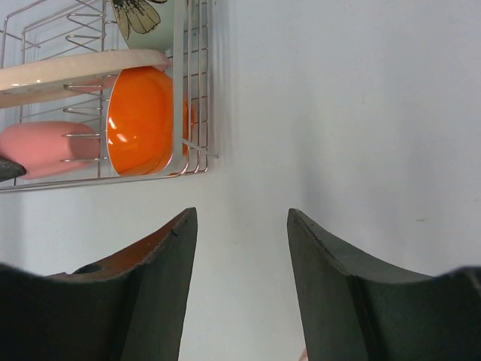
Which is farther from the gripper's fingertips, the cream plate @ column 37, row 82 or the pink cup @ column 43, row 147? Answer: the pink cup
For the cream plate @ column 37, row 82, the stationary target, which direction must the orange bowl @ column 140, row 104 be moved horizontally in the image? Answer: left
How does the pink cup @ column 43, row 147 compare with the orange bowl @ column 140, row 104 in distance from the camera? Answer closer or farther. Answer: farther
